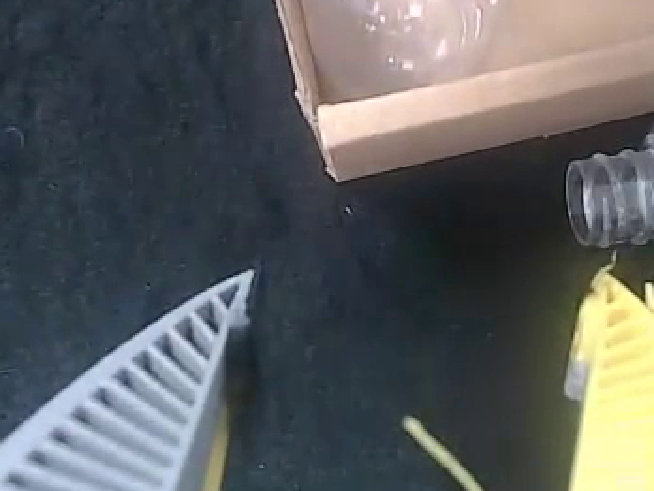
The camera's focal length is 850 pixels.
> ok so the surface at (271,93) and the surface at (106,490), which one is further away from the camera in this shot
surface at (271,93)
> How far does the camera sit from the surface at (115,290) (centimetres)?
19.9
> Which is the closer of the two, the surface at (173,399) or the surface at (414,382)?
surface at (173,399)
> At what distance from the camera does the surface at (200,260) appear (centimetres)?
19.8
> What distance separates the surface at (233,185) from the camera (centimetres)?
19.9
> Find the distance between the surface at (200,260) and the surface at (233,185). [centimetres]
1.9
